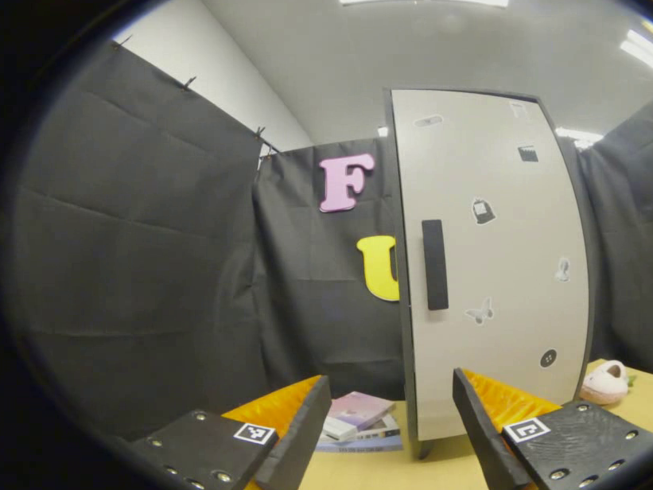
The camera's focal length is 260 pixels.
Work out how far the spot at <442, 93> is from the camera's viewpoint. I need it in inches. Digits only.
17.1
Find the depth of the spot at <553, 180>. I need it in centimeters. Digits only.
31.3
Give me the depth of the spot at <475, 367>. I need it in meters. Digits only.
0.332
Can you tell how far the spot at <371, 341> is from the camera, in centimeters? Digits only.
96.0
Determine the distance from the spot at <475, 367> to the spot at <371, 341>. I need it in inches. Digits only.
26.2
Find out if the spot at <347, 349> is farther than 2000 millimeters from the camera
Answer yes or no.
no
